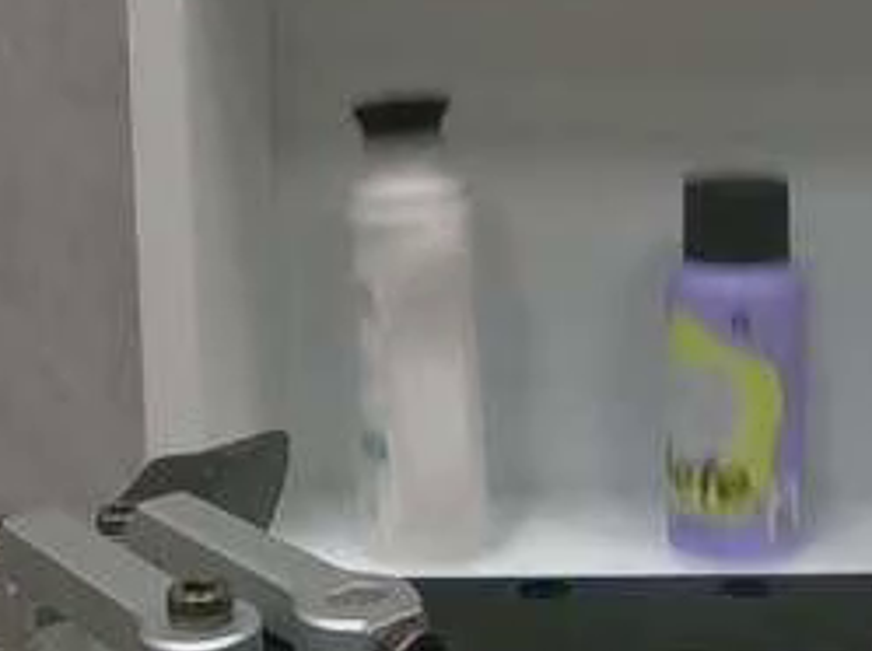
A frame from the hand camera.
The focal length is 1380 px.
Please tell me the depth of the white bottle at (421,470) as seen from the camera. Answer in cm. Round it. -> 43 cm
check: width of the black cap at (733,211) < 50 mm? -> Yep
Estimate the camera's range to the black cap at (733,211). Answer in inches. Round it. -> 17 in
